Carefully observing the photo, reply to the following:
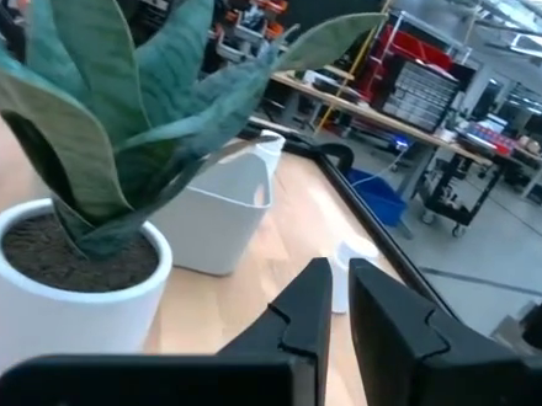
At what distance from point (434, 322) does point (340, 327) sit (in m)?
0.315

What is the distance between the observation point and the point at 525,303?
2702 mm

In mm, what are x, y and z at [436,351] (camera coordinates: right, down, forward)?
(24, 22, 57)

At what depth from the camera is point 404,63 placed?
2523mm

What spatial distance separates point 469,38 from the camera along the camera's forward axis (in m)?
4.766

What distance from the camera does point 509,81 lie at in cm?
476.7

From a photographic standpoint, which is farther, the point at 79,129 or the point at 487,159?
the point at 487,159

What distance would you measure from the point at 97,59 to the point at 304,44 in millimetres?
82

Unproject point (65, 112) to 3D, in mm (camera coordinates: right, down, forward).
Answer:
(-66, -29, 133)

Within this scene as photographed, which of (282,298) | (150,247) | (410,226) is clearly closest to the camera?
(282,298)

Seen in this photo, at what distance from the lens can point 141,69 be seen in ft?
0.668

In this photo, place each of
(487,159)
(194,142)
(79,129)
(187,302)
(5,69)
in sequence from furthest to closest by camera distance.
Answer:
(487,159)
(187,302)
(194,142)
(79,129)
(5,69)

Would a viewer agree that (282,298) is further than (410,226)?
No

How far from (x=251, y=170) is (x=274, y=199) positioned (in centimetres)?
12.8

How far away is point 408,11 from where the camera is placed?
4.749 m

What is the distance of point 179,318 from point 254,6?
216.9 cm

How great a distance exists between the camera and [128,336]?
22.2 centimetres

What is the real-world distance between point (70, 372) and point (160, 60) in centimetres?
19.2

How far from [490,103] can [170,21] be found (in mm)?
5588

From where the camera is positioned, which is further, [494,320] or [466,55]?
[466,55]

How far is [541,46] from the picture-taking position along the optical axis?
4577 mm

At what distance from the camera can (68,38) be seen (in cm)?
16.5

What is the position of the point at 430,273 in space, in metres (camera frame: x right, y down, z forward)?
(1.046, 0.464, 2.529)
